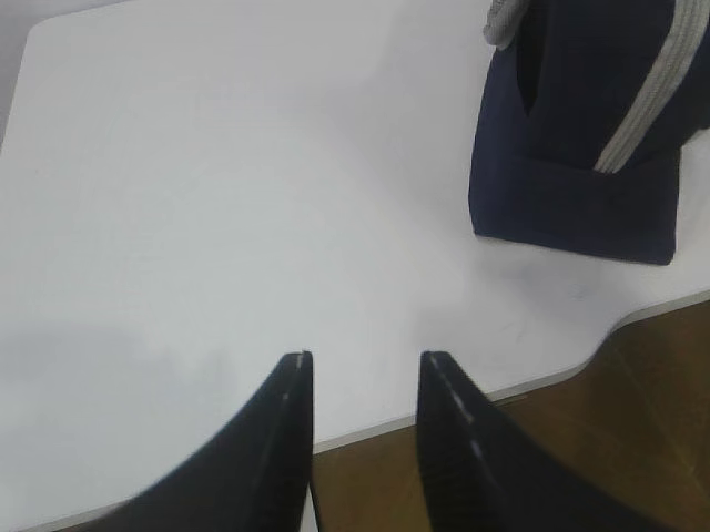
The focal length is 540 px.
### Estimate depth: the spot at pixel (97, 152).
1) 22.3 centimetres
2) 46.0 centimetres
2) 46.0 centimetres

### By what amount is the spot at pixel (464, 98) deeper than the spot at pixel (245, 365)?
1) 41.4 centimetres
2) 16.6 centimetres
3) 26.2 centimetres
2) 16.6 centimetres

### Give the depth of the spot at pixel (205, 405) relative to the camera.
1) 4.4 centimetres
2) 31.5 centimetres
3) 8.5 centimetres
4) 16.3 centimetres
2) 31.5 centimetres

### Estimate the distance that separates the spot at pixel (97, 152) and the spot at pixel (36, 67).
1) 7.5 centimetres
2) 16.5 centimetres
2) 16.5 centimetres

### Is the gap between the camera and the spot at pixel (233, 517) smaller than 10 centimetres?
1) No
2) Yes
2) Yes

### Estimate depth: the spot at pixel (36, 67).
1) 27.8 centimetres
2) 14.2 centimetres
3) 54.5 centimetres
3) 54.5 centimetres

